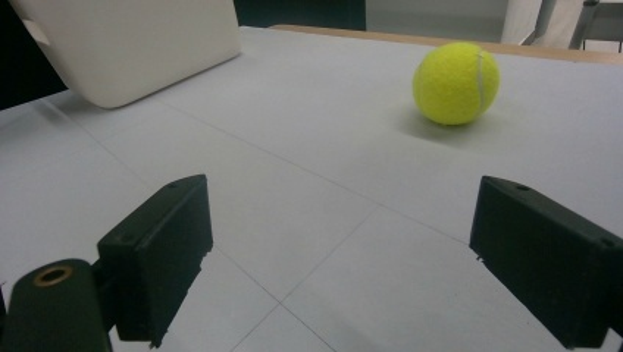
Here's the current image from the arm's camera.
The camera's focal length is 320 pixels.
Can you tell if pixel (598,68) is closer to the camera than pixel (545,187)?
No.
depth of pixel (144,94)
Roughly is fine.
From the viewpoint of this photo, pixel (144,94) is 0.42 m away.
Not the pixel distance, the real one: how far is pixel (313,273) from pixel (515,307)? Roughly is fine.
Going straight from pixel (313,273) to pixel (515,307) covers 0.10 m.
